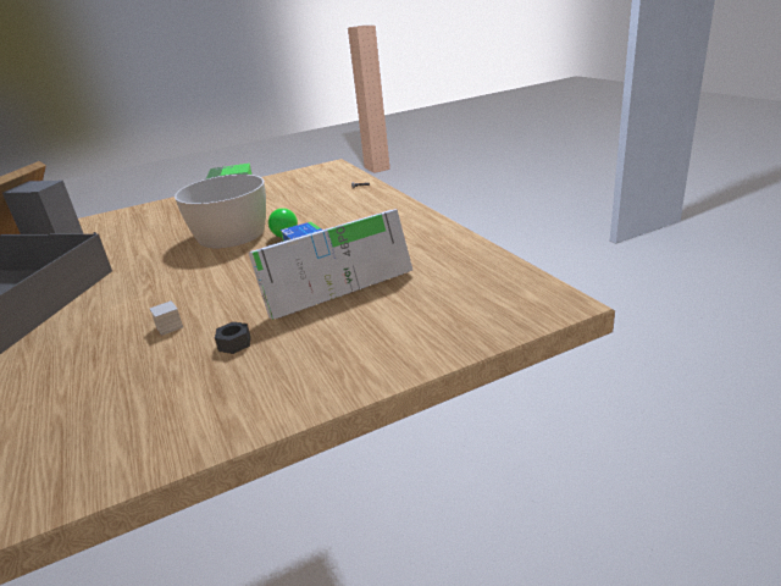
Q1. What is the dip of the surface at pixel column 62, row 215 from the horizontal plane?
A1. 90 degrees.

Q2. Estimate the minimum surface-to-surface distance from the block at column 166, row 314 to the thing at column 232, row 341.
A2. 63 mm.

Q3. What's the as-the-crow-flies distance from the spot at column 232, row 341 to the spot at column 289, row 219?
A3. 286 mm.

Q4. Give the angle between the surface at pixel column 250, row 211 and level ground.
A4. 81 degrees.

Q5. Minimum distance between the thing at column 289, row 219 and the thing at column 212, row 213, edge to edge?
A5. 14 mm.

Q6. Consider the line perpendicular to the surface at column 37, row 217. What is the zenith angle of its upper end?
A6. 90 degrees.

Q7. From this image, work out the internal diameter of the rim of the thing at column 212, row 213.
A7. 124 mm.

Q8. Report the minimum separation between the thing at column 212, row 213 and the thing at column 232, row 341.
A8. 242 mm.

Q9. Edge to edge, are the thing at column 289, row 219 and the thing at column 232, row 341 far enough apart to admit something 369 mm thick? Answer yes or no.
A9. No.

